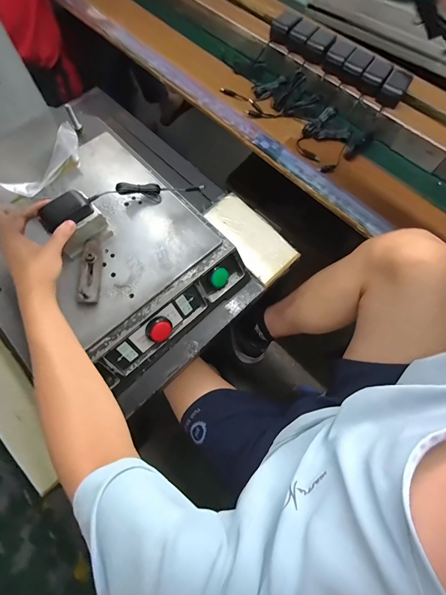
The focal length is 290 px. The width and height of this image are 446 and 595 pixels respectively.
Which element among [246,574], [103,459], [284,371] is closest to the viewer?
[246,574]

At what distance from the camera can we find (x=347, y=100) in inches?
23.35

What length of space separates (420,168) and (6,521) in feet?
5.060

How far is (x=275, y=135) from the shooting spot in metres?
0.595

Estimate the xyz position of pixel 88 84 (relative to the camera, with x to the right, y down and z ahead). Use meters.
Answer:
(-0.595, -0.938, 1.297)

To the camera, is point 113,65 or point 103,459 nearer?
point 103,459

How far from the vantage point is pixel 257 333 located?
28.52 inches

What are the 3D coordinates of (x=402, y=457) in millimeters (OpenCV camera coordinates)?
(133, 119, 217)

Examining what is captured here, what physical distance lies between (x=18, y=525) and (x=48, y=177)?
1.216 m

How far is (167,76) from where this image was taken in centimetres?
65.5

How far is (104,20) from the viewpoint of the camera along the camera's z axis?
2.327 ft

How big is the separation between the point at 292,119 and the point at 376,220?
0.285m

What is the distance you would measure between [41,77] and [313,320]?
102.6 centimetres

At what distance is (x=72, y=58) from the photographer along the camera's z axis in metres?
1.219

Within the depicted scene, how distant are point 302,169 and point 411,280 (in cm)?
29.0

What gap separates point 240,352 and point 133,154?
52.7 centimetres

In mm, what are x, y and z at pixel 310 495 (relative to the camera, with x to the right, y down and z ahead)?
(76, 170, 253)

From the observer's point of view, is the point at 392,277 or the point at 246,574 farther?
the point at 392,277

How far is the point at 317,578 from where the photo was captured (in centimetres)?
16.7

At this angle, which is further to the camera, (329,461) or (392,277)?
(392,277)

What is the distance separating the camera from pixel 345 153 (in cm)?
57.8

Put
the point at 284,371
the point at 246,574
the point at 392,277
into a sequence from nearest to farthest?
the point at 246,574 → the point at 392,277 → the point at 284,371

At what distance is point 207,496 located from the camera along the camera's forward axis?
93.6 centimetres
